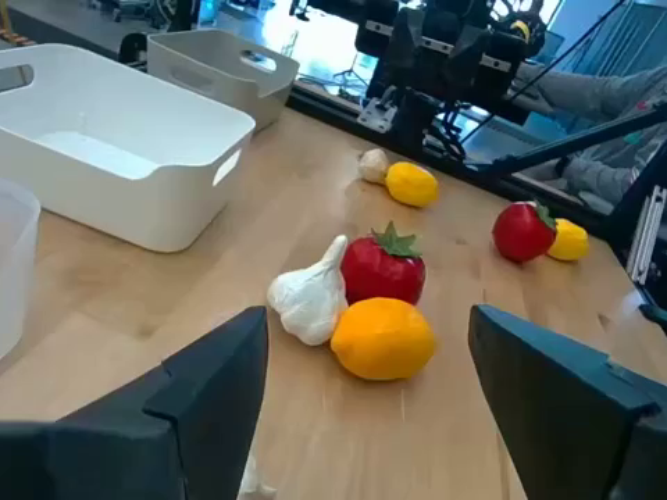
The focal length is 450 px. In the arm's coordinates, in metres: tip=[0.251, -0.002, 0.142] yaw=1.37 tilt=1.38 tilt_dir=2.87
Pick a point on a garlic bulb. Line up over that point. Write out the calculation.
Garlic bulb: pixel (305, 293)
Spot straight below the gripper: below the image
Error right in the image ≈ 0.013 m
Error up in the image ≈ 0.159 m
Image right, in the arm's axes = (cos(yaw), sin(yaw)) = (cos(1.37), sin(1.37)) = (0.199, 0.980)
Image up, in the arm's axes = (-sin(yaw), cos(yaw)) = (-0.980, 0.199)
Move = error right * image right + error up * image up = 0.013 * (0.199, 0.980) + 0.159 * (-0.980, 0.199) = (-0.153, 0.044) m
Target = tip + move = (0.251, -0.002) + (-0.153, 0.044) = (0.098, 0.042) m
Length of the move = sqrt((-0.153)^2 + 0.044^2) = 0.159 m
Already lined up (within 0.02 m)? 0.159 >= 0.02, so no
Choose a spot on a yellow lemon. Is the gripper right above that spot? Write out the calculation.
Yellow lemon: pixel (382, 340)
Spot straight below the gripper: below the image
Error right in the image ≈ 0.064 m
Error up in the image ≈ 0.129 m
Image right, in the arm's axes = (cos(yaw), sin(yaw)) = (cos(1.37), sin(1.37)) = (0.199, 0.980)
Image up, in the arm's axes = (-sin(yaw), cos(yaw)) = (-0.980, 0.199)
Move = error right * image right + error up * image up = 0.064 * (0.199, 0.980) + 0.129 * (-0.980, 0.199) = (-0.114, 0.088) m
Target = tip + move = (0.251, -0.002) + (-0.114, 0.088) = (0.137, 0.086) m
Length of the move = sqrt((-0.114)^2 + 0.088^2) = 0.144 m
Lined up (within 0.02 m)? 0.144 >= 0.02, so no
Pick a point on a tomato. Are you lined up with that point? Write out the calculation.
Tomato: pixel (524, 229)
Spot straight below the gripper: below the image
Error right in the image ≈ 0.255 m
Error up in the image ≈ 0.356 m
Image right, in the arm's axes = (cos(yaw), sin(yaw)) = (cos(1.37), sin(1.37)) = (0.199, 0.980)
Image up, in the arm's axes = (-sin(yaw), cos(yaw)) = (-0.980, 0.199)
Move = error right * image right + error up * image up = 0.255 * (0.199, 0.980) + 0.356 * (-0.980, 0.199) = (-0.298, 0.321) m
Target = tip + move = (0.251, -0.002) + (-0.298, 0.321) = (-0.047, 0.319) m
Length of the move = sqrt((-0.298)^2 + 0.321^2) = 0.438 m
Lined up (within 0.02 m)? 0.438 >= 0.02, so no
